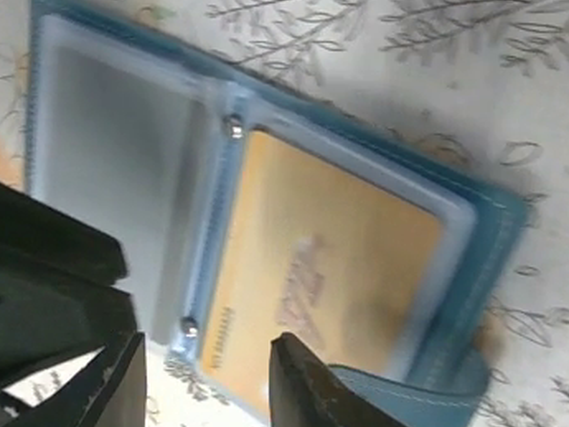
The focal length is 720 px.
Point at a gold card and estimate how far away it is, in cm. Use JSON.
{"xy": [332, 243], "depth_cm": 17.9}
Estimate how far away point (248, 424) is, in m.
0.241
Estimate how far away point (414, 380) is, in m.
0.179
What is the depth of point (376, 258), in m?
0.173
